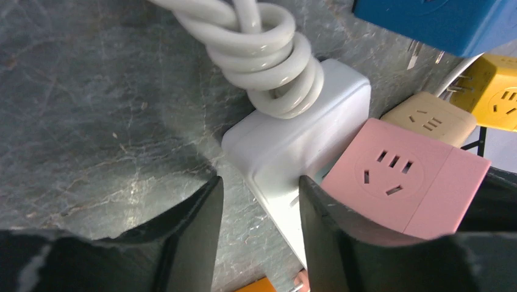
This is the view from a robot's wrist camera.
### State the lateral offset of the yellow cube seen at x=485, y=97 with respect to the gripper tips.
[a] 0.216 m to the left [b] 0.216 m to the right
b

### Please report the distance between the fingertips and the beige cube adapter.
[a] 0.163 m [b] 0.768 m [c] 0.354 m
a

### How far forward, along the gripper's axis, is the yellow cube seen at x=485, y=97 from the tips of the jaws?
[a] 0.113 m [b] 0.056 m [c] 0.028 m [d] 0.230 m
a

